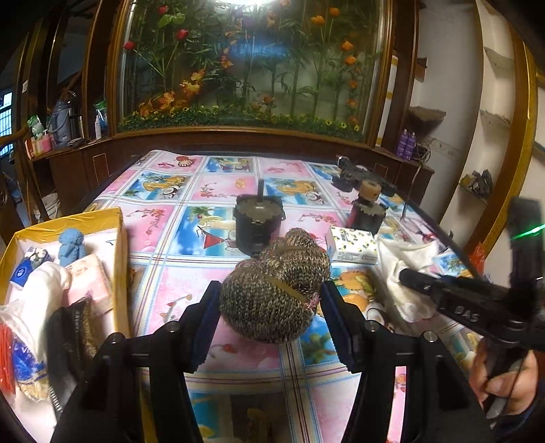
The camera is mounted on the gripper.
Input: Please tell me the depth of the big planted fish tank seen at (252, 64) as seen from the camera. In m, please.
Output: 0.989
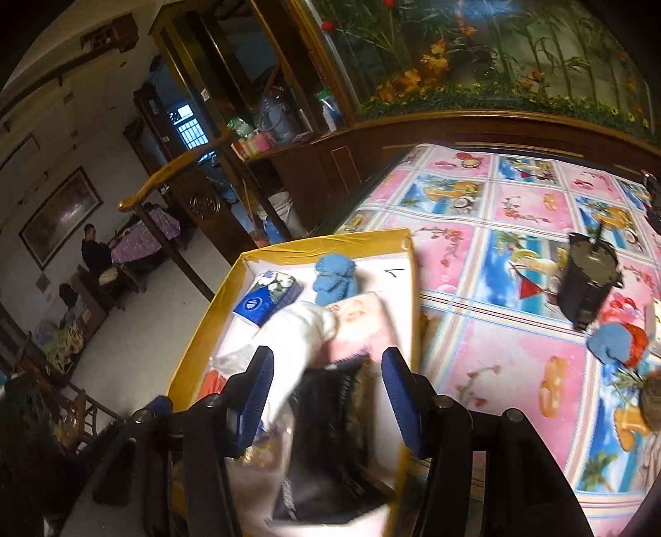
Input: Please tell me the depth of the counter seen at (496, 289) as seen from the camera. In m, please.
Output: 0.216
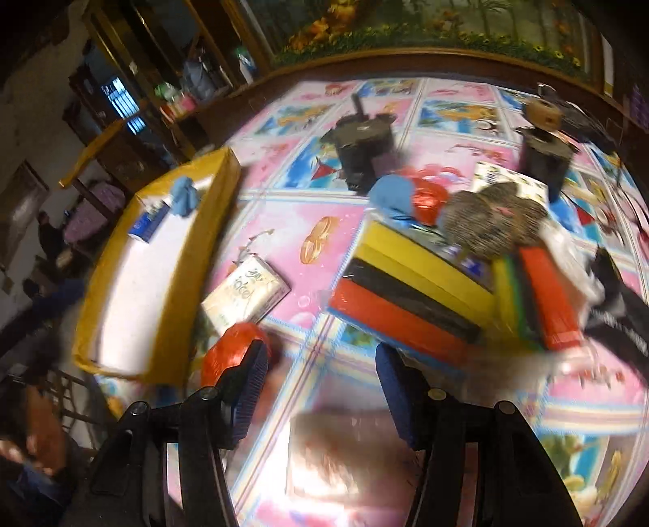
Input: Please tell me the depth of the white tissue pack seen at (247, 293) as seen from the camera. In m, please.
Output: 0.189
